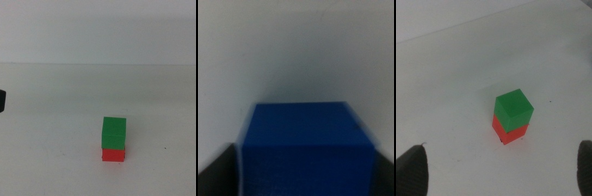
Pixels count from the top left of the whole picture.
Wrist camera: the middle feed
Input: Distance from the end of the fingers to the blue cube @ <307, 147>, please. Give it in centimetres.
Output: 3.0 cm
